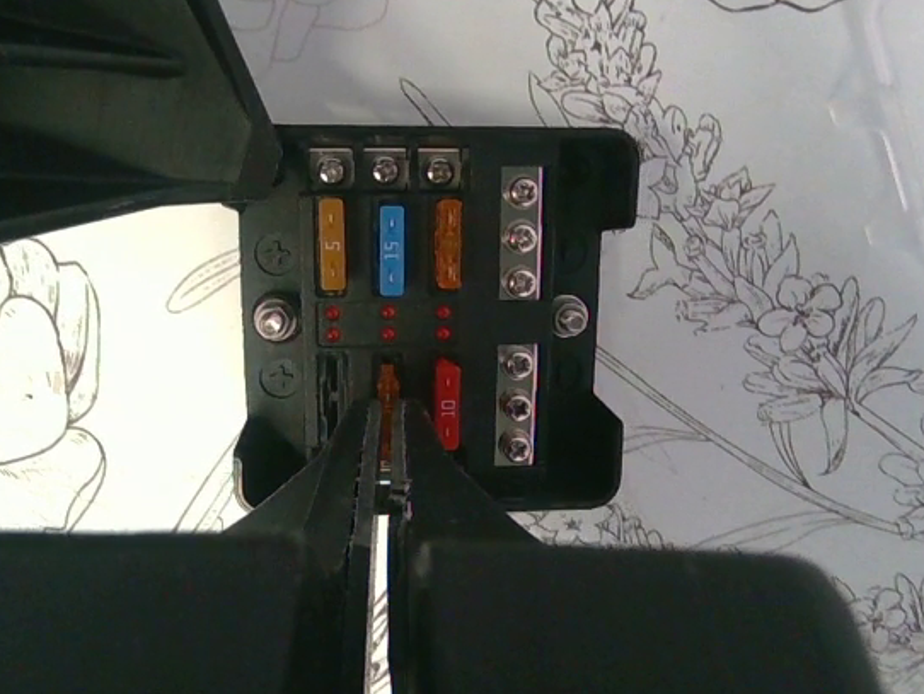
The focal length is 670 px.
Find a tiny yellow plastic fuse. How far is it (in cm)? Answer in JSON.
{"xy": [331, 208], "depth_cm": 14.3}
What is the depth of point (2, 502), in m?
0.18
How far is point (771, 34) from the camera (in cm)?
17.0
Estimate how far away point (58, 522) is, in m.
0.18
